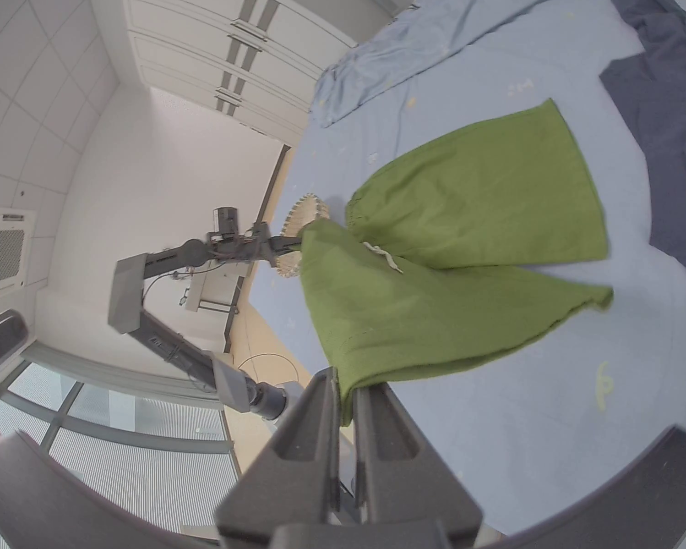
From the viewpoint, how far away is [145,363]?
2.826 metres

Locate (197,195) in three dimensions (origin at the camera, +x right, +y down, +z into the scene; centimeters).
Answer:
(-215.0, -111.5, 301.1)

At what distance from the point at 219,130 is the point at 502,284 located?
3.921 metres

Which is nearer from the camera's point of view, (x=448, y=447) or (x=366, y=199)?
(x=448, y=447)

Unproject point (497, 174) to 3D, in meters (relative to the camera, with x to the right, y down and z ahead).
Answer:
(0.246, -0.152, 0.315)

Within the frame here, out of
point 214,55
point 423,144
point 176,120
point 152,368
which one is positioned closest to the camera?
point 423,144

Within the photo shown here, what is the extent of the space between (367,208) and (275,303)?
569mm

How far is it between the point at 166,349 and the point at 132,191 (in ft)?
11.755

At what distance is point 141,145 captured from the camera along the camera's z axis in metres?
2.390

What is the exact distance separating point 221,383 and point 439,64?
94.1cm

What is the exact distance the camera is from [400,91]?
0.572 metres

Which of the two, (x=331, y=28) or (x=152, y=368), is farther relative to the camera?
(x=152, y=368)

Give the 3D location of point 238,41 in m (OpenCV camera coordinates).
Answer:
(-0.655, -1.426, 0.976)

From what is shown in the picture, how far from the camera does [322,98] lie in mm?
988

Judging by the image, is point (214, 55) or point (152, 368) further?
point (152, 368)

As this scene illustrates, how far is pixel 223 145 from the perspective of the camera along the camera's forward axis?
2969 millimetres

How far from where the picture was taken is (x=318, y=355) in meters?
0.603

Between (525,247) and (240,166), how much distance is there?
3797mm

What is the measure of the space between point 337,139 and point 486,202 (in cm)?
70.6

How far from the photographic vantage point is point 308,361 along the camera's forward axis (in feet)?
2.073

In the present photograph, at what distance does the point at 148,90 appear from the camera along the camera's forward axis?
7.051 ft

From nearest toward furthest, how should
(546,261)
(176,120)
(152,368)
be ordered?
(546,261) → (176,120) → (152,368)

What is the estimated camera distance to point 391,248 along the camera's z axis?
0.449 metres
